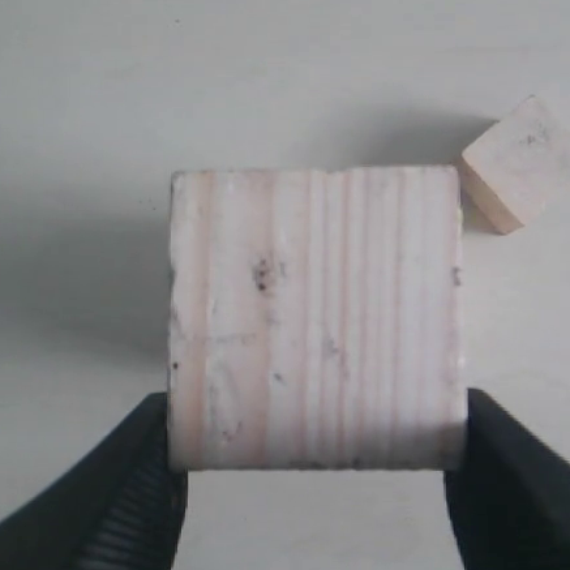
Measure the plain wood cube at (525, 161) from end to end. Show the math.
True size ≈ 4.7 cm
Edge pixels: (475, 204), (565, 128)
Size in the image = √((565 − 475)² + (204 − 128)²) = 118 px
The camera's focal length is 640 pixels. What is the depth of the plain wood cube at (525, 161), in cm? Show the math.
Depth = focal length × true size / size in the image = 640 × 4.7 / 118 = 25.5 cm
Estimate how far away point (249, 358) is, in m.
0.098
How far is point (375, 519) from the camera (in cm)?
7.6
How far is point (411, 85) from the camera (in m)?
0.304
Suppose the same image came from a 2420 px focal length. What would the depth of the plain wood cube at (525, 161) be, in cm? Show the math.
Depth = focal length × true size / size in the image = 2420 × 4.7 / 118 = 96.4 cm
